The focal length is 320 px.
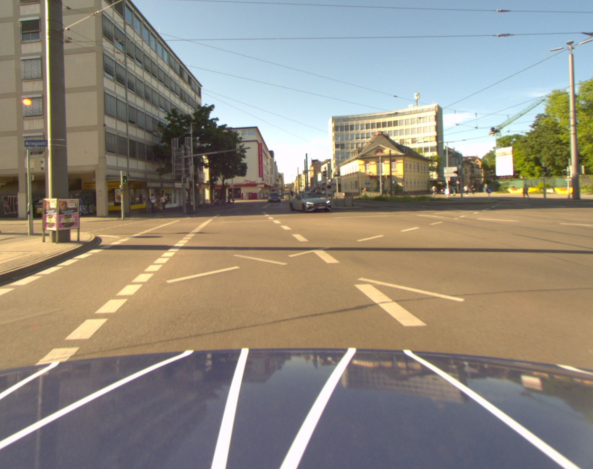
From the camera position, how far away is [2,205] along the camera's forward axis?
23587mm

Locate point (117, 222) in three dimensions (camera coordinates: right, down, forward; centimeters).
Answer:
(-1186, -69, 1929)

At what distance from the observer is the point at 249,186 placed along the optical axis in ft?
225

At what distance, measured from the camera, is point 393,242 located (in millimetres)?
10338

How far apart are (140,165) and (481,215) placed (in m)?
26.6

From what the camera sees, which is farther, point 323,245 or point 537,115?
point 537,115

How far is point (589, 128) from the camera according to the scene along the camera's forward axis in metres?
62.7

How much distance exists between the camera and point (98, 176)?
21773mm

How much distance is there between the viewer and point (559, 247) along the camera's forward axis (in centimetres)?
996

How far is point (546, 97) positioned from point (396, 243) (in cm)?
7891

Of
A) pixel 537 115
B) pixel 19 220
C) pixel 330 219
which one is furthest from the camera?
pixel 537 115

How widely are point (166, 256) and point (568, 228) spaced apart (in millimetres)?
14397

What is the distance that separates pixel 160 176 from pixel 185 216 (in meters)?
11.1

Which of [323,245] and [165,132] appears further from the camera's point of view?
[165,132]

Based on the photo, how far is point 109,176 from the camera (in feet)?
73.7

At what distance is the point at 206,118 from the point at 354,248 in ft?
83.4

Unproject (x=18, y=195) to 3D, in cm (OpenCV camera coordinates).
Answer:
(-2211, -291, 2176)

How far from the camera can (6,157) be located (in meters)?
21.4

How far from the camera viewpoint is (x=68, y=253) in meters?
7.44

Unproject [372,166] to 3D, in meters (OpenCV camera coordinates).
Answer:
(16.88, -15.88, 75.50)

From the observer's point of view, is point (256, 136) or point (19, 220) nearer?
point (19, 220)

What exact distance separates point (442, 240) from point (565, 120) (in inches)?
2902

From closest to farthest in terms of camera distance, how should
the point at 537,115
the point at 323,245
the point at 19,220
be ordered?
the point at 323,245 < the point at 19,220 < the point at 537,115
